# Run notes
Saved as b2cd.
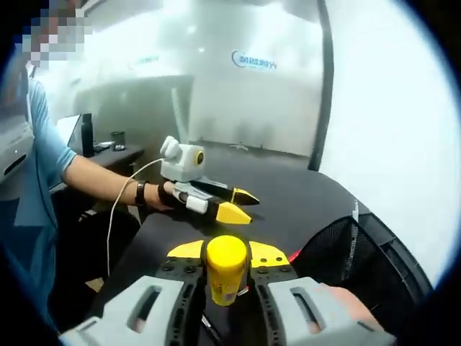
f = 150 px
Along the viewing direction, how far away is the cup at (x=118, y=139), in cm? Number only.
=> 66.3
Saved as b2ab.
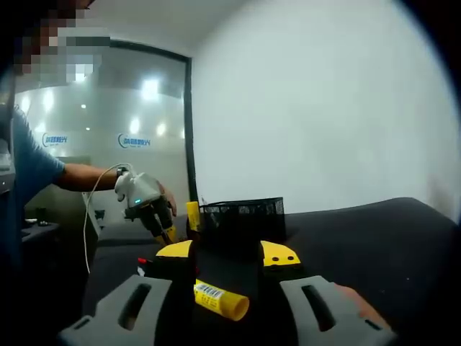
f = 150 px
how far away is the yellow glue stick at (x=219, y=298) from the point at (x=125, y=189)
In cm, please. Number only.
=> 24.2
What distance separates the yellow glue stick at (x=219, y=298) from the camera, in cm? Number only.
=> 10.6
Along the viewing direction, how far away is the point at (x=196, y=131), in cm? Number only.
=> 114.2
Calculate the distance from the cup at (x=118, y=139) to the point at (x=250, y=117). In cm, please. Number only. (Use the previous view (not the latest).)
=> 73.1
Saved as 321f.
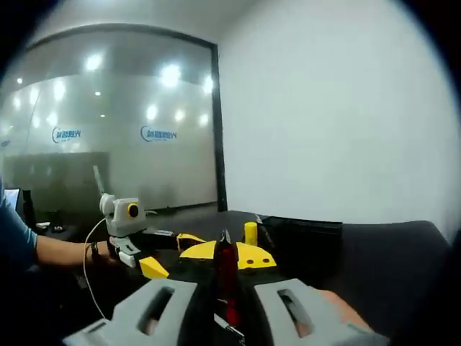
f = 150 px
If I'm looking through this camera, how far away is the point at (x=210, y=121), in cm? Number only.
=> 109.9
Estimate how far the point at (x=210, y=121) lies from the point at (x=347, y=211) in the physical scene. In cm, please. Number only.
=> 103.9
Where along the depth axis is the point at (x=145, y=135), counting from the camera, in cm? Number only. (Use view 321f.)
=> 81.7
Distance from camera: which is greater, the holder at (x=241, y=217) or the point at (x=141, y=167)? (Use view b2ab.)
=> point at (x=141, y=167)
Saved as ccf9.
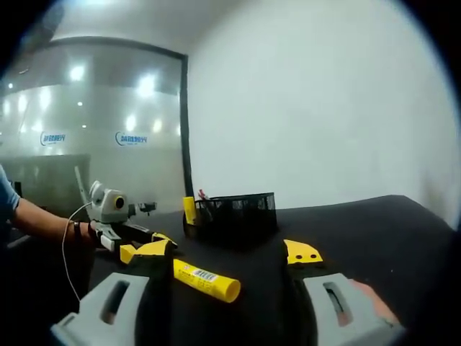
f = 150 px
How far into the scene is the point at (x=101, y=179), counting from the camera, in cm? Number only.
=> 72.4
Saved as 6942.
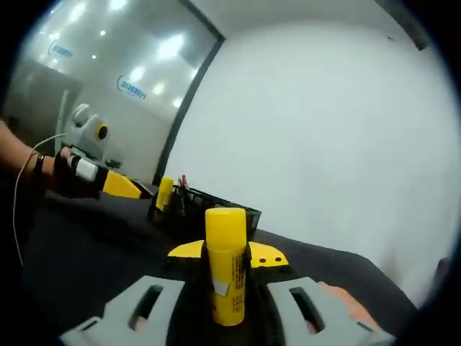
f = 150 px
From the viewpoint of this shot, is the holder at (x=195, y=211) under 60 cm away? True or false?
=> true
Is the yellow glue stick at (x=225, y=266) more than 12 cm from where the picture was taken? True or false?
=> false
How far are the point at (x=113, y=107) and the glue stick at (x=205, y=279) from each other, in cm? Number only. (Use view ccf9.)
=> 120.7
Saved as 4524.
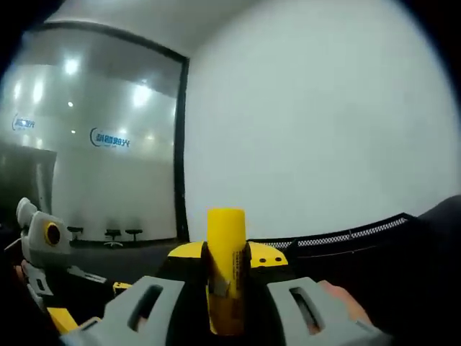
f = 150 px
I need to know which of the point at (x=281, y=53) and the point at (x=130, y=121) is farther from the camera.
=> point at (x=130, y=121)
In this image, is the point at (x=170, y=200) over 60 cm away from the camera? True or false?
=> true
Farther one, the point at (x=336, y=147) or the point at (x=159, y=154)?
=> point at (x=159, y=154)
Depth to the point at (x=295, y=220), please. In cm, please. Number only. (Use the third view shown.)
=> 36.8
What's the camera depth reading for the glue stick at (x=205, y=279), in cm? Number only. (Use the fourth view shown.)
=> 13.8
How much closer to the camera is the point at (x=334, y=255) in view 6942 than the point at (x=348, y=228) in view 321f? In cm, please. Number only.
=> 5.5
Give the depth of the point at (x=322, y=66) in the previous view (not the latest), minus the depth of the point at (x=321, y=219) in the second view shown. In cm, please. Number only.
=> 20.1
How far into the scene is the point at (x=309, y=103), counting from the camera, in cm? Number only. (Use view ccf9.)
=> 53.1
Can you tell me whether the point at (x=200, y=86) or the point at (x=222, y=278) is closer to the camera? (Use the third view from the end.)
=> point at (x=222, y=278)
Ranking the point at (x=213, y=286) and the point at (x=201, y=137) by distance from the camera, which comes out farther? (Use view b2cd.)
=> point at (x=201, y=137)
